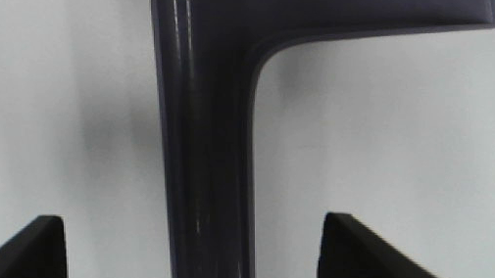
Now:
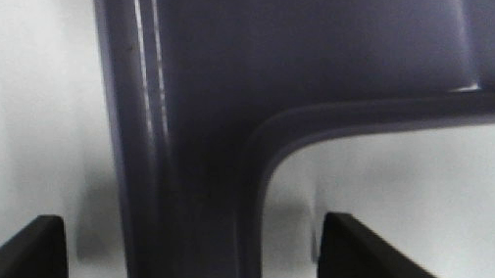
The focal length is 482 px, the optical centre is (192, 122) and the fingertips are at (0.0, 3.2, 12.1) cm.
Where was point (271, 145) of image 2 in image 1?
[261, 51]
